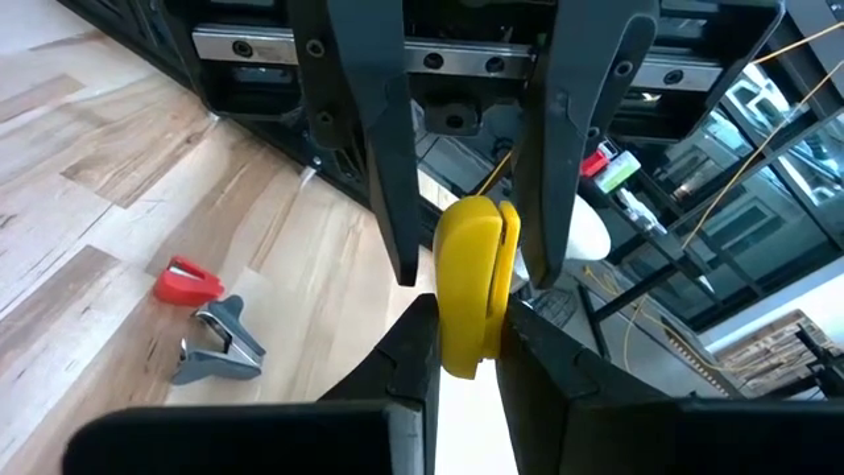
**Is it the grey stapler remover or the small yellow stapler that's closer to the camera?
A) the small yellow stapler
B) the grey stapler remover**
A

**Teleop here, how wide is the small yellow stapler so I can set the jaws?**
1.6 centimetres

